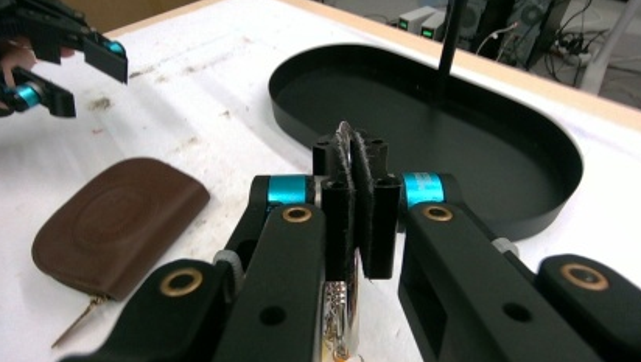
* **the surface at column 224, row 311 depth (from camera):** 5.9 cm
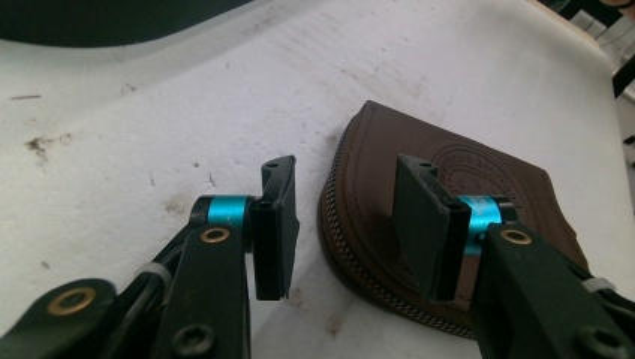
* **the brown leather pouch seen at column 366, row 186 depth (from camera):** 11.6 cm
